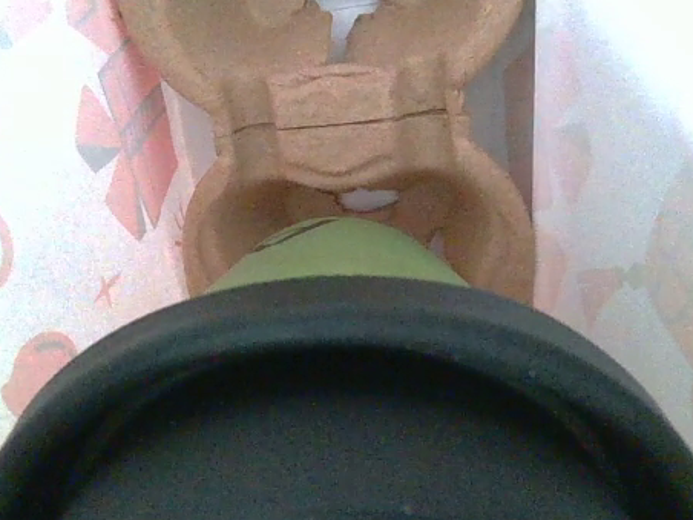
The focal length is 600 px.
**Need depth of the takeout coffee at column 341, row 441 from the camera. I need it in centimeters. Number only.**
5

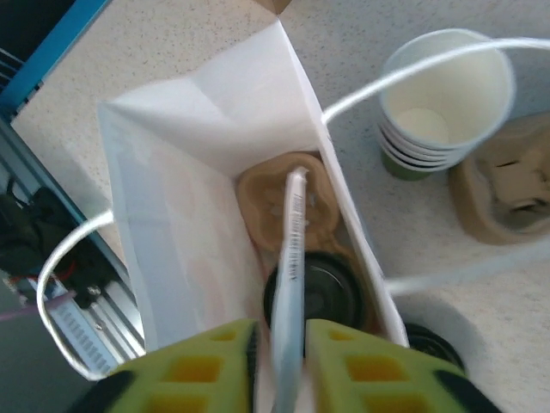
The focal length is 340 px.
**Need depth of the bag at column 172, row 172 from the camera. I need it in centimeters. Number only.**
25

